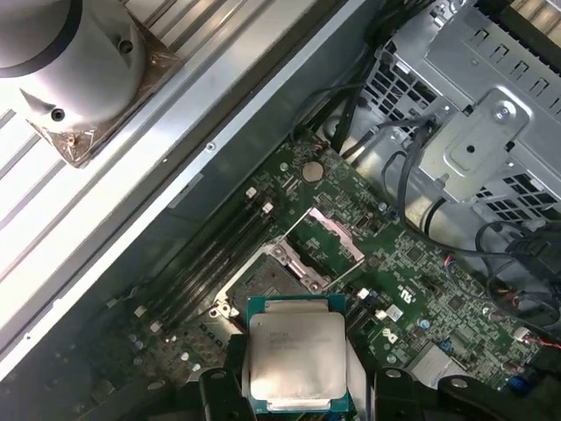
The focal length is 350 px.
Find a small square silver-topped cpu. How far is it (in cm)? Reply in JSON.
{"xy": [296, 348], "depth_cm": 15.4}
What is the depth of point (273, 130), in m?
0.278
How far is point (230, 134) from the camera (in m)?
0.186
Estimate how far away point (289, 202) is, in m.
0.331
